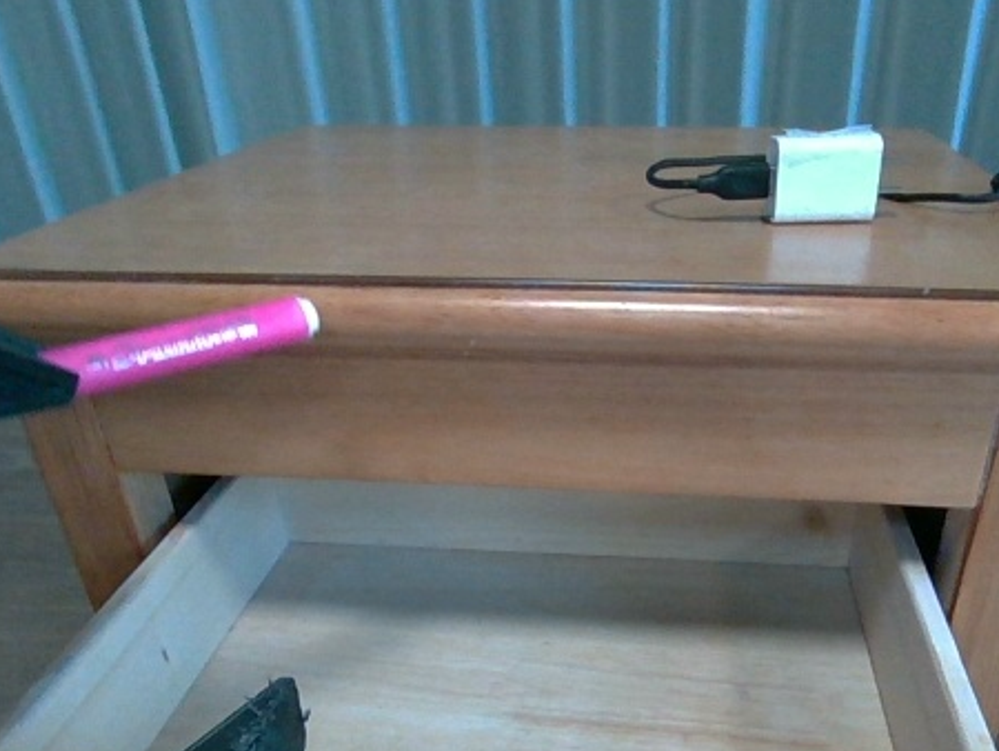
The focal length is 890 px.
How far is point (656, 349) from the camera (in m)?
0.322
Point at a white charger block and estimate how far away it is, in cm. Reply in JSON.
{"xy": [826, 172], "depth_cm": 38.0}
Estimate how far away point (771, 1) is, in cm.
120.0
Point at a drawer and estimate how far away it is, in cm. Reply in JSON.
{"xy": [662, 743], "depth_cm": 39.7}
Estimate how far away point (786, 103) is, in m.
1.265
